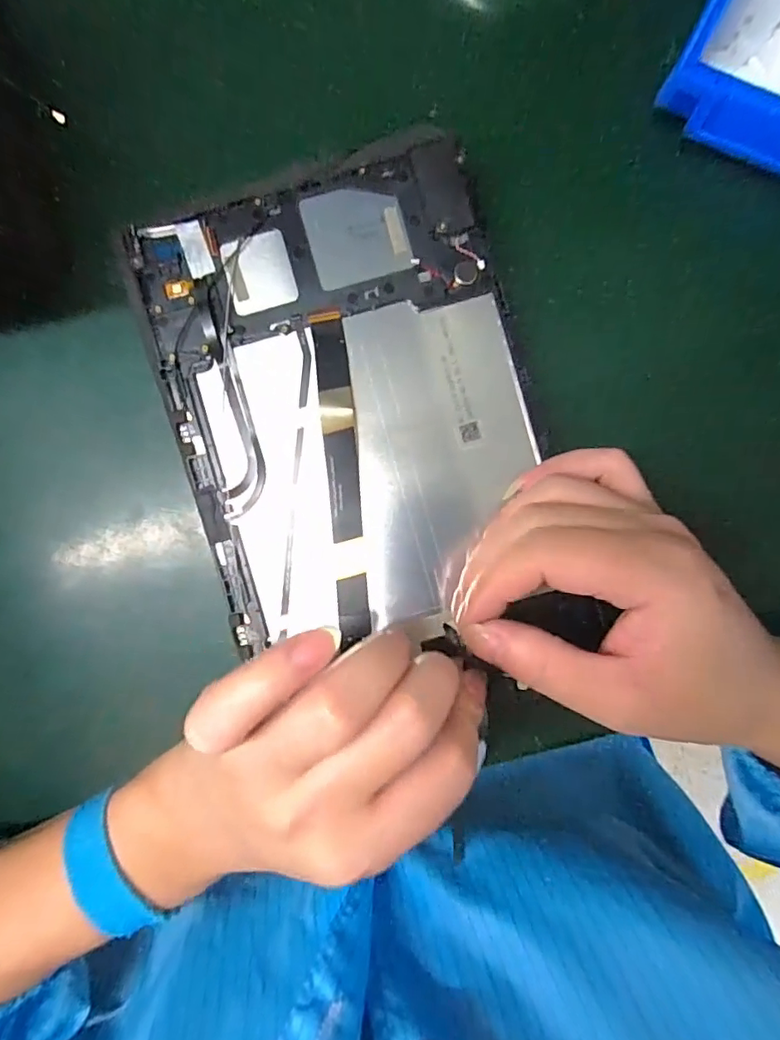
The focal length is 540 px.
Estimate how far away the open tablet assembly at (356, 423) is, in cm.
22.5
